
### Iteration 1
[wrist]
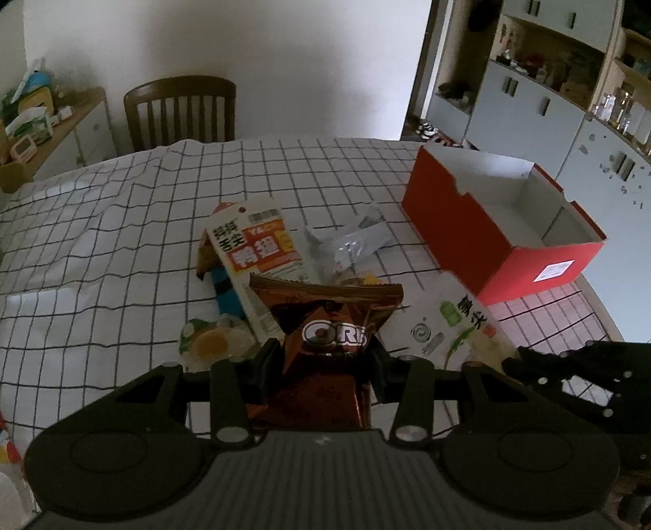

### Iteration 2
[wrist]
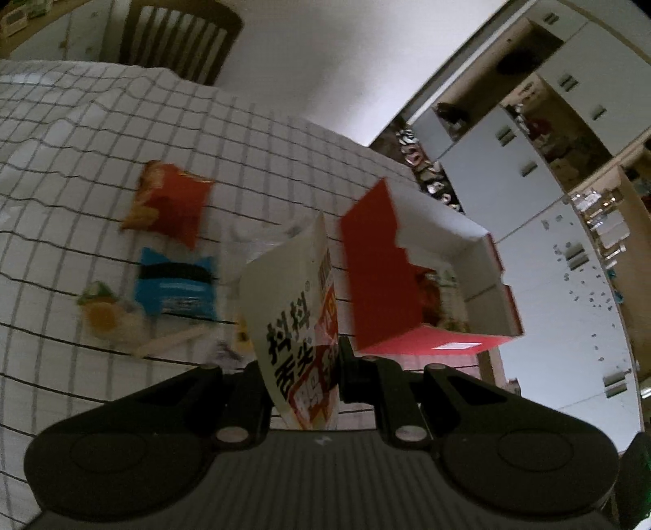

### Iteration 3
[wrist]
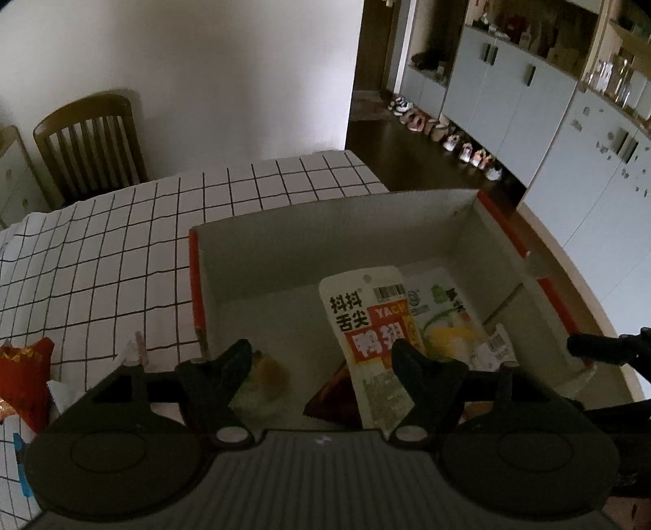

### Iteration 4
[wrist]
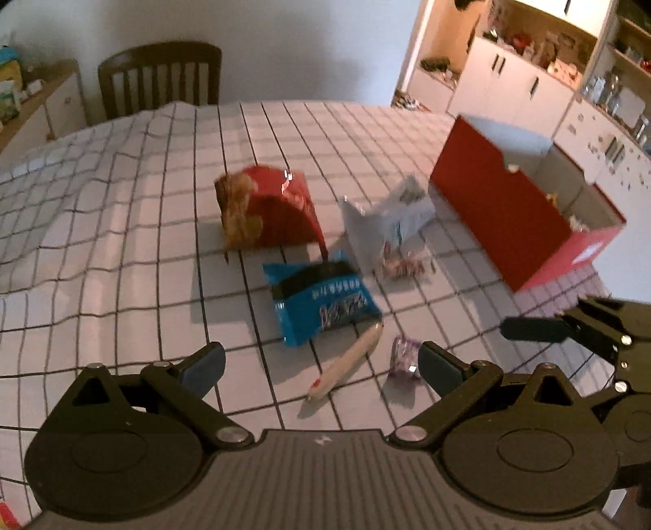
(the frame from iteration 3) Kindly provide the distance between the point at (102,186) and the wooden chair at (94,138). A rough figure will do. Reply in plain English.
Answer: I'd say 200 mm.
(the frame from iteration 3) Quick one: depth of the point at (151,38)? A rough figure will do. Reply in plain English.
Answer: About 608 mm from the camera.
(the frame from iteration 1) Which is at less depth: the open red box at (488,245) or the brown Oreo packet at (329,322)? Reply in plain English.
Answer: That's the brown Oreo packet.
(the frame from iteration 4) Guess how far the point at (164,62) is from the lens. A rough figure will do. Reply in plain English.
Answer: I'd estimate 718 mm.
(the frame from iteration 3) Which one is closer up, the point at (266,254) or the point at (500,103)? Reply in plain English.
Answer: Closer: the point at (266,254)
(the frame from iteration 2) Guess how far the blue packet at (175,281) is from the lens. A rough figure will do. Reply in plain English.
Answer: Depth: 253 mm.
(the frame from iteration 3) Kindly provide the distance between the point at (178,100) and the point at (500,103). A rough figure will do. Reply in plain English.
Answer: Roughly 1830 mm.
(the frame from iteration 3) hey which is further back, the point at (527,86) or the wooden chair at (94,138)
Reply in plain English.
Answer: Farther: the point at (527,86)
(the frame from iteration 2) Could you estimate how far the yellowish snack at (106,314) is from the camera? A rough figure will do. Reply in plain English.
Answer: Roughly 206 mm.
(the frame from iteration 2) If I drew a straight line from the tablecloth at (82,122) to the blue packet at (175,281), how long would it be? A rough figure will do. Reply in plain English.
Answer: Straight line: 299 mm.
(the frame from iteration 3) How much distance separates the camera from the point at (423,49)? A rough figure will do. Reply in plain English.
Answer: Approximately 2121 mm.
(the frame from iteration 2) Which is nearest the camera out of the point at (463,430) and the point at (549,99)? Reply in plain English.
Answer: Should be the point at (463,430).
